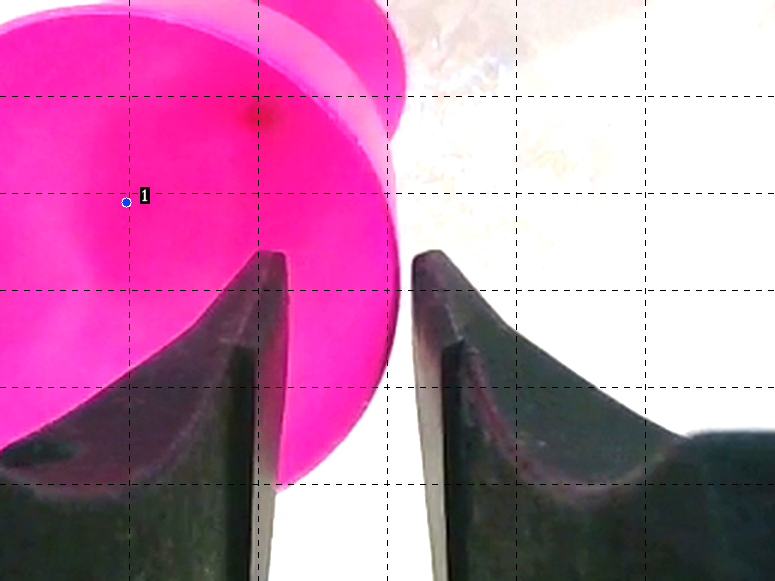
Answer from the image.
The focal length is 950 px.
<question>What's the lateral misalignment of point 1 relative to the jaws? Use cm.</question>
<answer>About 4.3 cm left.</answer>
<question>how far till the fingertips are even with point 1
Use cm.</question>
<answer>Something like 2.7 cm.</answer>
